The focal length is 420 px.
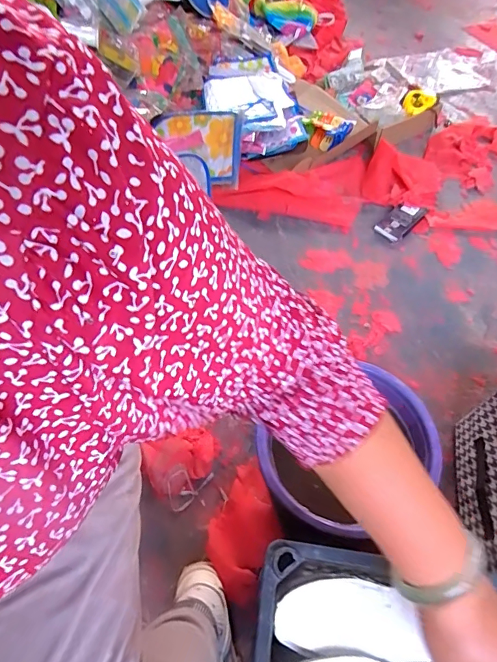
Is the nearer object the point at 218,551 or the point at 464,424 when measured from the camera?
the point at 218,551

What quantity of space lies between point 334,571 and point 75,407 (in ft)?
1.168

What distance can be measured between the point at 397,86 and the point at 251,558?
1468 millimetres

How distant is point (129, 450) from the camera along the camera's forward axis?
1.303ft

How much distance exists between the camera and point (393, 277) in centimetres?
103.5

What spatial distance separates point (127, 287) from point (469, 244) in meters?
1.148

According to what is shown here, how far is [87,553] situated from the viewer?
1.002 ft

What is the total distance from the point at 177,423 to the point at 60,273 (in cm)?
16.6

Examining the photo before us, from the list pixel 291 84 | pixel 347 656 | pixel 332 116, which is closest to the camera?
pixel 347 656

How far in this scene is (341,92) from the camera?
144.3cm

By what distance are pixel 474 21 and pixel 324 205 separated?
1488 millimetres

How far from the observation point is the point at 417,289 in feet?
3.294

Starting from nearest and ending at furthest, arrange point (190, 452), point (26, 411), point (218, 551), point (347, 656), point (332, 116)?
point (26, 411) → point (347, 656) → point (218, 551) → point (190, 452) → point (332, 116)

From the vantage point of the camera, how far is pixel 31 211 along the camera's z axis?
0.137 meters

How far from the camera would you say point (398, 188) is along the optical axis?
121.1cm

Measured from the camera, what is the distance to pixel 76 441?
231 mm

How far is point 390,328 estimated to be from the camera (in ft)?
3.136

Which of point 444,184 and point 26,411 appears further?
point 444,184

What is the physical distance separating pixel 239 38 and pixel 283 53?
204 millimetres

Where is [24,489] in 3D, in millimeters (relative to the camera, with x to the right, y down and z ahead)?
(-111, 78, 208)

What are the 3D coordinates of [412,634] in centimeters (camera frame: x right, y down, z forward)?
(16.6, 30.7, 42.6)

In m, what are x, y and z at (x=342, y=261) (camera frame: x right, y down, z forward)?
(0.245, -0.180, 1.096)

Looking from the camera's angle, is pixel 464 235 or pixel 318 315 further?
pixel 464 235
